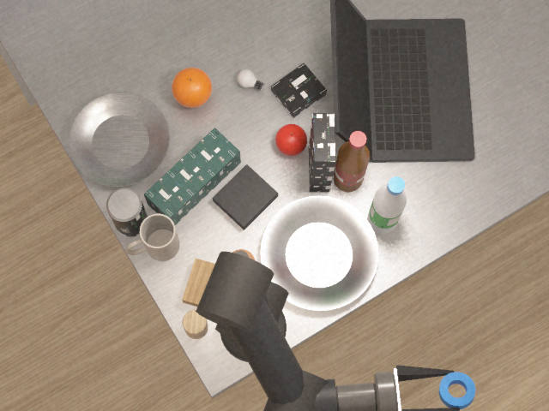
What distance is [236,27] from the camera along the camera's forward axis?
7.256ft

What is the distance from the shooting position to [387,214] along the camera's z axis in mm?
1960

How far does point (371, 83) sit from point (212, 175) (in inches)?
15.29

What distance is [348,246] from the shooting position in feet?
6.829

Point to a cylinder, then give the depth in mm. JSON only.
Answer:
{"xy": [195, 324], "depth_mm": 1978}

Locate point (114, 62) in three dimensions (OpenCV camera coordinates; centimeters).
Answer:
(-32.8, -29.3, 218.7)

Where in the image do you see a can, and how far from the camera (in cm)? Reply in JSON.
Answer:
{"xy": [126, 211], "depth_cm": 197.4}

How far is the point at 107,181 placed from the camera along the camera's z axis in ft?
6.878

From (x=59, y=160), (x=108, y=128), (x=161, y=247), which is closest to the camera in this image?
(x=161, y=247)

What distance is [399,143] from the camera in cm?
213.2

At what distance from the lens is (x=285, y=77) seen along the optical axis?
215.4 centimetres

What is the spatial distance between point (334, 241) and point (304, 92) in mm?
311

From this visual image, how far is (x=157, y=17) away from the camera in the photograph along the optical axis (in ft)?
7.271

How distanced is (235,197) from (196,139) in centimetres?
15.2

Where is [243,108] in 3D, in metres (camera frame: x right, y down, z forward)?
(-0.063, -0.197, 2.163)

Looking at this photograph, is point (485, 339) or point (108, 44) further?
point (485, 339)

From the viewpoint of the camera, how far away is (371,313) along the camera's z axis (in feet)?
8.975

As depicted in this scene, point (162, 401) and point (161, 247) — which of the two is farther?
point (162, 401)

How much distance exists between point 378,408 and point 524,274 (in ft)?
3.590
